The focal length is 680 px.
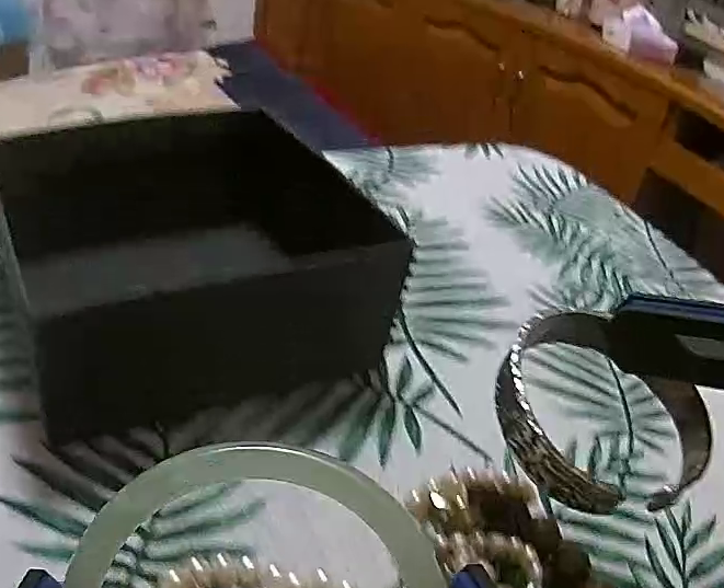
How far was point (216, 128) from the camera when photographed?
296 millimetres

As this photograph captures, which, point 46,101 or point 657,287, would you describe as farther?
point 46,101

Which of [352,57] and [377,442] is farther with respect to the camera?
[352,57]

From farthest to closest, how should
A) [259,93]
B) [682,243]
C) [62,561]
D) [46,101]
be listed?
[682,243] → [259,93] → [46,101] → [62,561]

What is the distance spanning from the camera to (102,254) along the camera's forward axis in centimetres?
28.1

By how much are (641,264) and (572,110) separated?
3.652 ft

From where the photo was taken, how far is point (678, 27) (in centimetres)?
147.9

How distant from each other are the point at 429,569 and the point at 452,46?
5.447 ft

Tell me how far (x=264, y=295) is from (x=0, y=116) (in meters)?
1.116

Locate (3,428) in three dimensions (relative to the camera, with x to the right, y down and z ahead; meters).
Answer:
(-0.117, 0.042, 0.196)

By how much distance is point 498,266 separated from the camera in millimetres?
344

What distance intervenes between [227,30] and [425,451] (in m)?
2.269

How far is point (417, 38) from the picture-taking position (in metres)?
1.699

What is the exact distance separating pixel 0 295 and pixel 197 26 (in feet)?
6.877

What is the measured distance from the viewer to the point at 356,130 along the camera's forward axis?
47.82 inches

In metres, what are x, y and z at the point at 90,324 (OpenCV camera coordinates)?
(-0.073, 0.007, 0.173)

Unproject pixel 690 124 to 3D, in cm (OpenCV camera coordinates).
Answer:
(67.6, -36.5, 123.9)

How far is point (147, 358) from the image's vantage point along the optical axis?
0.632ft

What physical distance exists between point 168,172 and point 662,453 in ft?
0.803

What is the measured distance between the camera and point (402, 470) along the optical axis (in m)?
0.220

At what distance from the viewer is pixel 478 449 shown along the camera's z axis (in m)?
0.236

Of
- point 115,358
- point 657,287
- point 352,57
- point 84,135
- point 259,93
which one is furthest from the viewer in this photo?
point 352,57
